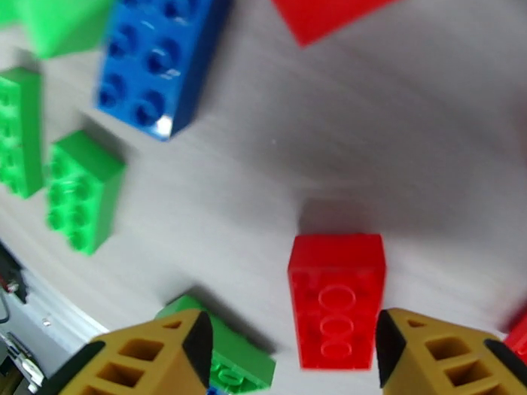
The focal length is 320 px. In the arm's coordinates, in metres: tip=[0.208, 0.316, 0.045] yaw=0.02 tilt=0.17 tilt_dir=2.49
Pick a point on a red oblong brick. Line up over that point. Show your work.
Red oblong brick: at (337, 299)
Going straight down, the gripper lands at: (308, 304)
Offset right in the image ≈ 0.009 m
Offset up in the image ≈ 0.004 m
Image right, in the arm's axes = (cos(yaw), sin(yaw)) = (cos(0.02), sin(0.02)) = (1.000, 0.020)
Image up, in the arm's axes = (-sin(yaw), cos(yaw)) = (-0.020, 1.000)
Move = offset right × image right + offset up × image up = 0.009 × (1.000, 0.020) + 0.004 × (-0.020, 1.000) = (0.009, 0.004) m
New position = tip + move = (0.208, 0.316) + (0.009, 0.004) = (0.217, 0.320) m
Length of the move = √(0.009² + 0.004²) = 0.010 m
Already lined up (within 0.02 m)? 0.010 < 0.02, so yes
